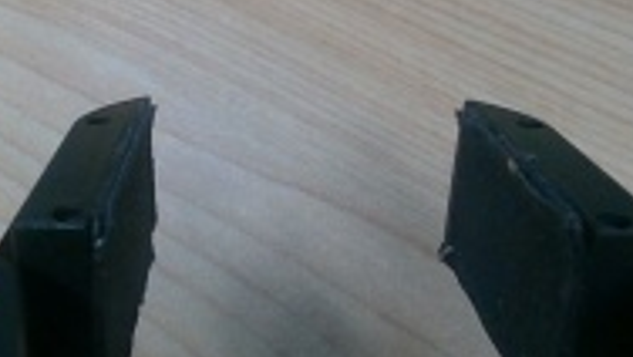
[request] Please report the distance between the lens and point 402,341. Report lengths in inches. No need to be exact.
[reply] 5 inches.
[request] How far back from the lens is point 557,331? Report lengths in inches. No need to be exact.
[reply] 3 inches.
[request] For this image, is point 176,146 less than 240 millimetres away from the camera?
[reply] Yes.
